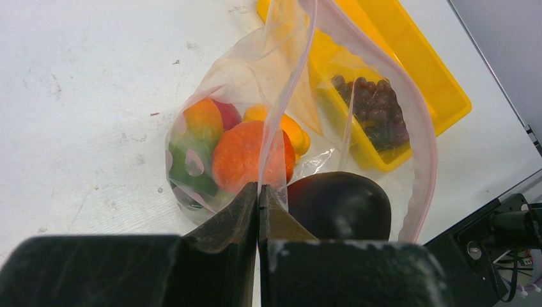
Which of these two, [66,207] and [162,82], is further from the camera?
[162,82]

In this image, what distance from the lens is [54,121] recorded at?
1.171 ft

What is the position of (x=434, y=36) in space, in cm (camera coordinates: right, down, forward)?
(36.5, -26.5, 60.3)

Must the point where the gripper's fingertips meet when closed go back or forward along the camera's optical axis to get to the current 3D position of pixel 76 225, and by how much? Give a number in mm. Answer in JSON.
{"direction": "forward", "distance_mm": 184}

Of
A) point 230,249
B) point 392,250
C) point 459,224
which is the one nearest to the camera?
point 392,250

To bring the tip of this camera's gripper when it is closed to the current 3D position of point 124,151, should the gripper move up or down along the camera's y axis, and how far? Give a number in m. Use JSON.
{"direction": "up", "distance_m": 0.024}

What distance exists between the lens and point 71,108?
0.37m

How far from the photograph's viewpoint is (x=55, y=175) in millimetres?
341

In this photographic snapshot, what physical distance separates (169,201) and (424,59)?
0.51 metres

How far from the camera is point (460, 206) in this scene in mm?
498

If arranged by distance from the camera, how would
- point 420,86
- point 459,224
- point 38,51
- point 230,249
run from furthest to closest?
point 420,86
point 459,224
point 38,51
point 230,249

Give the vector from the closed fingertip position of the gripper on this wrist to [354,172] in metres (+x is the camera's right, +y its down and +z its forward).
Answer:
(0.144, 0.008, 0.302)

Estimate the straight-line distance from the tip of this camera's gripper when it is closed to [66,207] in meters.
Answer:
0.31

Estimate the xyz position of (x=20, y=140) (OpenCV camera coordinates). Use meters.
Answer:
(-0.311, -0.021, 0.341)

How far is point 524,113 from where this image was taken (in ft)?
2.14

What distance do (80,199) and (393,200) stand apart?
0.46 m

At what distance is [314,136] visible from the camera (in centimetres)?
45.3

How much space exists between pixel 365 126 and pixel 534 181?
425mm

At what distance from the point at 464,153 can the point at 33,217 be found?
70.0 cm

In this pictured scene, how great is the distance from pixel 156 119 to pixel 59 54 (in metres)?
0.16

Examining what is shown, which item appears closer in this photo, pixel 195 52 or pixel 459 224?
pixel 195 52

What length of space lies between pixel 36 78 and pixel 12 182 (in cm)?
14.0

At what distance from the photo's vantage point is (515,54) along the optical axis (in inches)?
24.75

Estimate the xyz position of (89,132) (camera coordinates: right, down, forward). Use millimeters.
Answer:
(-239, -33, 365)

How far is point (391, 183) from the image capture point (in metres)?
0.47

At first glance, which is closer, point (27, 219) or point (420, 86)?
point (27, 219)

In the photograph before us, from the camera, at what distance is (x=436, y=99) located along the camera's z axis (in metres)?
0.53
